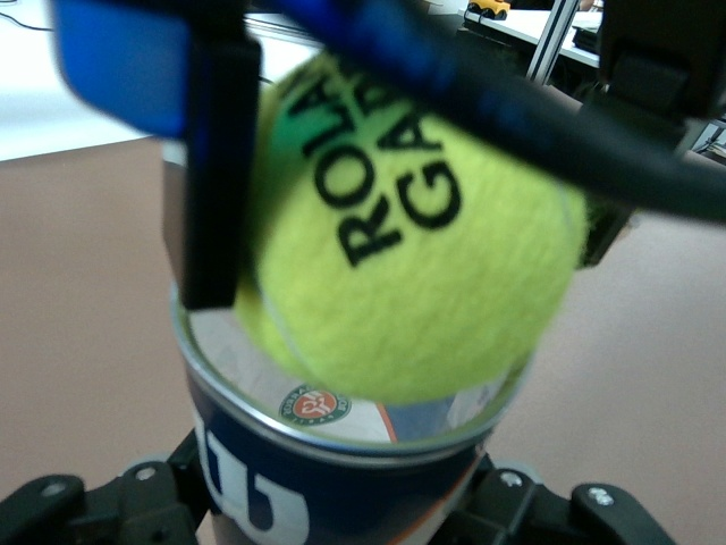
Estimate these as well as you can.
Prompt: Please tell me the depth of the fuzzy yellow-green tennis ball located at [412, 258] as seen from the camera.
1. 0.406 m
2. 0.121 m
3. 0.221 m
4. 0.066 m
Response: 4. 0.066 m

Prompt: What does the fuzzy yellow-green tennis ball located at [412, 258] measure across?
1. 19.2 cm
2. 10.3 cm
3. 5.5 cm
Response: 3. 5.5 cm

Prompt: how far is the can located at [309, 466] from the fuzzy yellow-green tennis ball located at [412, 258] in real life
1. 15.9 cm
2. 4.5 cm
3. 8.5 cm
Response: 2. 4.5 cm

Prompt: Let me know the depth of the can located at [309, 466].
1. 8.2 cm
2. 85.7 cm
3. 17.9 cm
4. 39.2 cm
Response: 1. 8.2 cm

